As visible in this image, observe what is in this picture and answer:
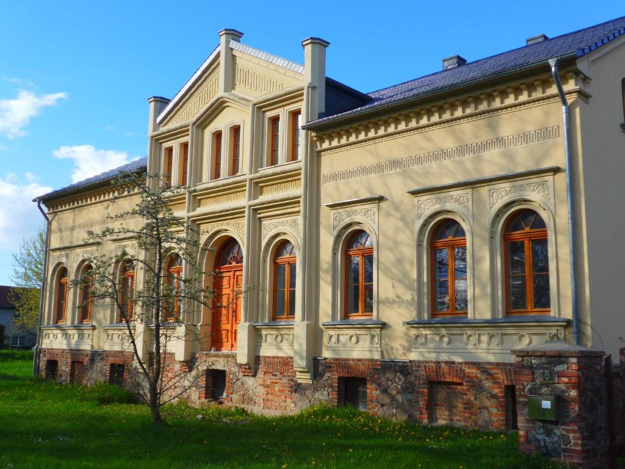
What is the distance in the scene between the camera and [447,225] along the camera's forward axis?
14.1 m

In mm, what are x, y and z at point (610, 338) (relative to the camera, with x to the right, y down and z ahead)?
(5344, 1865, 12109)

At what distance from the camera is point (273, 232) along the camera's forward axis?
17.2 metres

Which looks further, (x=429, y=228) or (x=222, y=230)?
(x=222, y=230)

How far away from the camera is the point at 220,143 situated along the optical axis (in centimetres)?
1950

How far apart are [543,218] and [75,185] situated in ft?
56.1

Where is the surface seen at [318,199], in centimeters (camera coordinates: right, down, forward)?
(15, -84, 1627)

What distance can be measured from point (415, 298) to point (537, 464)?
17.7ft

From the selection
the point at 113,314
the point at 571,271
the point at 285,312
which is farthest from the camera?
the point at 113,314

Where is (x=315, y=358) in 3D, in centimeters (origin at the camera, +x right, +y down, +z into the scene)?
(8, 284, 1552)

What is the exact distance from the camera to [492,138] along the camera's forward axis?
13.3 m

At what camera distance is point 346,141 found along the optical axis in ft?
52.2

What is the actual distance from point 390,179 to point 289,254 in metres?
3.61

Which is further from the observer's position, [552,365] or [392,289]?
[392,289]

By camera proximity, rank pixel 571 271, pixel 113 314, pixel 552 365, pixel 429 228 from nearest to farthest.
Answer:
pixel 552 365, pixel 571 271, pixel 429 228, pixel 113 314

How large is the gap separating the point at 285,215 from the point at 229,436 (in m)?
6.31

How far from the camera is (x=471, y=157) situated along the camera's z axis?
44.7ft

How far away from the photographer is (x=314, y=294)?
52.2ft

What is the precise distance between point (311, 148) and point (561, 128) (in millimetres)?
6183

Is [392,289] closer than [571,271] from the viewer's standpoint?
No

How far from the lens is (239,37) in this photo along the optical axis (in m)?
19.5

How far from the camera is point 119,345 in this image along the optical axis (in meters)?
21.0

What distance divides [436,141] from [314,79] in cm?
391
